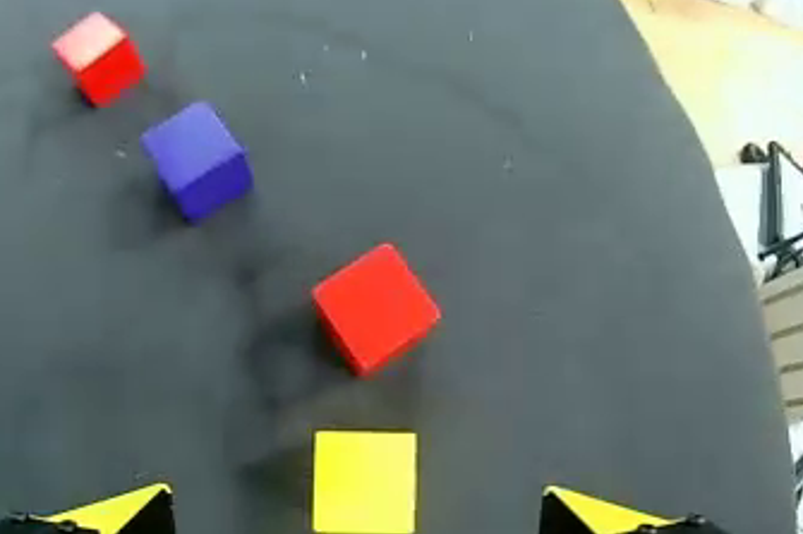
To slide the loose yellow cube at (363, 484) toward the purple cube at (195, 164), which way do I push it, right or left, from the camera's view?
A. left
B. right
A
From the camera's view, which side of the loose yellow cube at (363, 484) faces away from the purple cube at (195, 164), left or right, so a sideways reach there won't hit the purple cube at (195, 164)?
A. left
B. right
B
